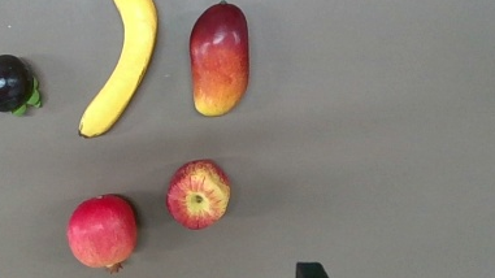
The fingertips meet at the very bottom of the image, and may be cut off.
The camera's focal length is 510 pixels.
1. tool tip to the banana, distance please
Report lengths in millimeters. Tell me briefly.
402 mm in a straight line.
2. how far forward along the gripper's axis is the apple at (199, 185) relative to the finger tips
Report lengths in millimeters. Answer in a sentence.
I'd say 367 mm.
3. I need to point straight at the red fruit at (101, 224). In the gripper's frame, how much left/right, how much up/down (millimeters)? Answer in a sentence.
It's 76 mm left and 119 mm down.
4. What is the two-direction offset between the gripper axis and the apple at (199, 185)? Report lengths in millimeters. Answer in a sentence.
The gripper should go 28 mm right and 75 mm down.
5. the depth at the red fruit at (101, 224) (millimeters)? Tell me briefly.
Looks like 541 mm.
